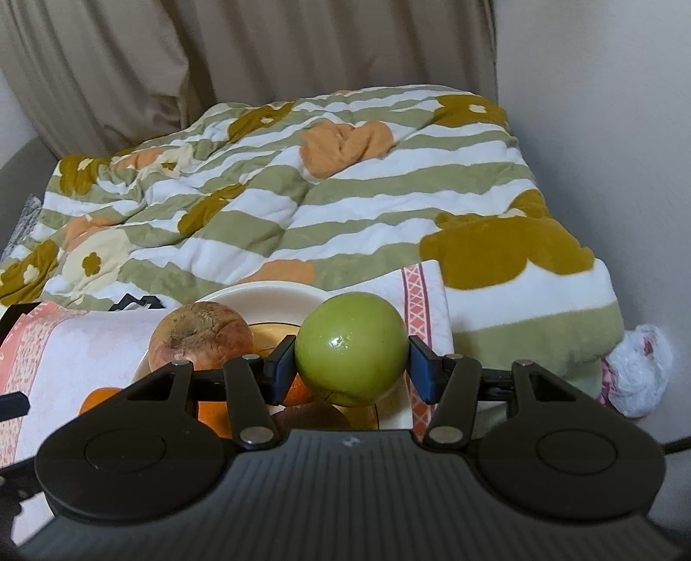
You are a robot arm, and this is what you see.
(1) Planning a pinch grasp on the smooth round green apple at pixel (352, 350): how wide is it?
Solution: A grasp on the smooth round green apple at pixel (352, 350) requires a jaw opening of about 0.047 metres.
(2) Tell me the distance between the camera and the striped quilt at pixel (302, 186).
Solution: Relative to the camera, the striped quilt at pixel (302, 186) sits at a depth of 0.670 metres.
